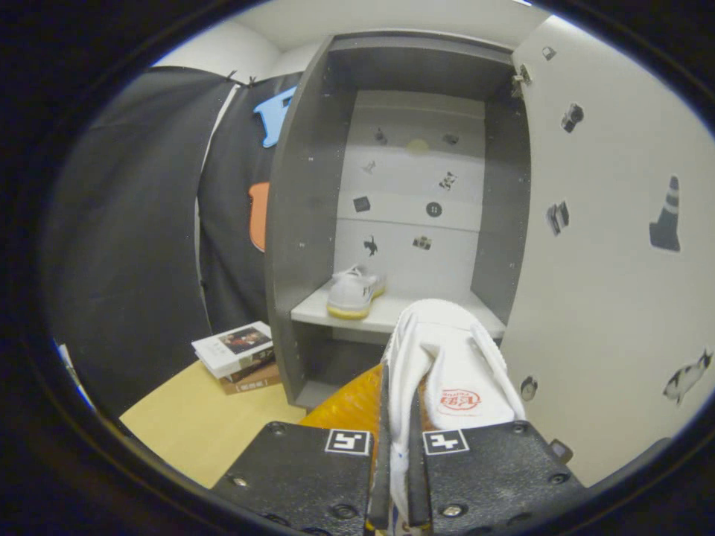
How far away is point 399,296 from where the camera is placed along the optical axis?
0.486 meters

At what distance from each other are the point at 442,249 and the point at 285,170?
409mm

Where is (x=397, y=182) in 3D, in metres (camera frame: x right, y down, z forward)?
(0.091, -0.241, 0.545)

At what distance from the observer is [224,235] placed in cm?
80.6

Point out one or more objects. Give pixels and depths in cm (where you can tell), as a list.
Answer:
- grey shoe cabinet [301,223]: 39.4 cm
- white shoe [449,365]

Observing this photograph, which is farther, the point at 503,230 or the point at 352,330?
the point at 352,330

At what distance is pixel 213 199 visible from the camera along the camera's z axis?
77.6 cm

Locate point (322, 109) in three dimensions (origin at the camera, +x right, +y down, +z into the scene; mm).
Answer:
(-83, -346, 356)

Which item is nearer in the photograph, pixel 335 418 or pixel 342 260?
pixel 335 418

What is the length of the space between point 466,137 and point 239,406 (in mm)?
976

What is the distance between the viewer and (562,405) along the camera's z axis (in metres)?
0.130

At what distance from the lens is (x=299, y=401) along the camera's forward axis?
36.9 cm

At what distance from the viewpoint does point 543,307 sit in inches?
8.59

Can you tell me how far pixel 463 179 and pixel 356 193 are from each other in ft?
0.884

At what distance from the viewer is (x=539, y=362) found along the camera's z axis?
199 mm

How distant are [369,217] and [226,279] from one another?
667mm

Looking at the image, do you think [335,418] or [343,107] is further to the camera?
[343,107]

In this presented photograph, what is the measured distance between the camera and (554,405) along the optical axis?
143 millimetres
